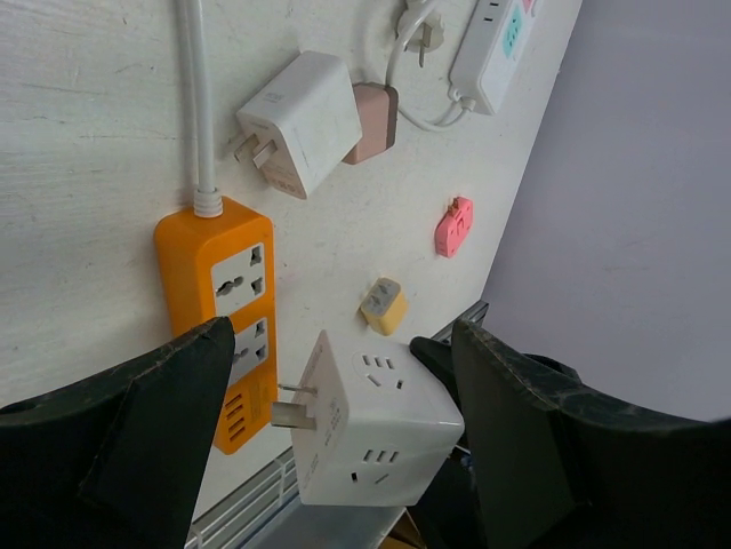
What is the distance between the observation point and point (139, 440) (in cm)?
8.7

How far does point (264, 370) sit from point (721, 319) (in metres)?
0.755

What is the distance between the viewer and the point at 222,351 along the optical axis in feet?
0.456

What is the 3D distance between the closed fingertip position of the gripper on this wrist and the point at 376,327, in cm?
29.6

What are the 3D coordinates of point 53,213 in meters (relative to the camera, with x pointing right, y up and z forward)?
(-0.117, 0.025, 0.171)

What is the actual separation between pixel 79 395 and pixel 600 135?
81.7 cm

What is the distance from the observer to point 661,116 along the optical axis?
0.670m

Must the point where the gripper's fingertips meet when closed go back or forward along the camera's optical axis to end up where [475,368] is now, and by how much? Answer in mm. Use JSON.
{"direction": "back", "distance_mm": 32}

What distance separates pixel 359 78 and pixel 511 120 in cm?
36.8

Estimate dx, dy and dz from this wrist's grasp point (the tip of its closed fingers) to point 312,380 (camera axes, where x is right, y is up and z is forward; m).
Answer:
(-0.016, -0.033, 0.070)

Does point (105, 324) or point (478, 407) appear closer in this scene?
point (478, 407)

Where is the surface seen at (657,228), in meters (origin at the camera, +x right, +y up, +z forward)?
(0.481, 0.081, 0.710)

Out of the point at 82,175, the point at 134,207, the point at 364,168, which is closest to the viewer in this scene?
the point at 82,175

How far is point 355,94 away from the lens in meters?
0.270

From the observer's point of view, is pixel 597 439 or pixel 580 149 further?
pixel 580 149

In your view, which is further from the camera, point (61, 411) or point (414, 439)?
point (414, 439)

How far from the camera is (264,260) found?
238 mm

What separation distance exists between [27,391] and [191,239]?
9.5cm

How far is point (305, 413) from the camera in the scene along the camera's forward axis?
8.42 inches

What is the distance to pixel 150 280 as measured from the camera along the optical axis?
0.221 meters

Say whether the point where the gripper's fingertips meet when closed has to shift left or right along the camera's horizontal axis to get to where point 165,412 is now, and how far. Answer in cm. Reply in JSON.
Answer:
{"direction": "left", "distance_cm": 3.7}

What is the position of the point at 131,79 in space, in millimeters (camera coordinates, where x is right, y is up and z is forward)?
(-89, 79, 176)

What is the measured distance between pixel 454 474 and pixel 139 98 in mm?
246

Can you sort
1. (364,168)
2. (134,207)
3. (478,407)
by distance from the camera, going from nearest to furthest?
(478,407) → (134,207) → (364,168)

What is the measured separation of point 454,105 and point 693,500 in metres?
0.430

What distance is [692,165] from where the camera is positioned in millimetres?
664

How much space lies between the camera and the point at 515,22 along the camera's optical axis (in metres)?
0.394
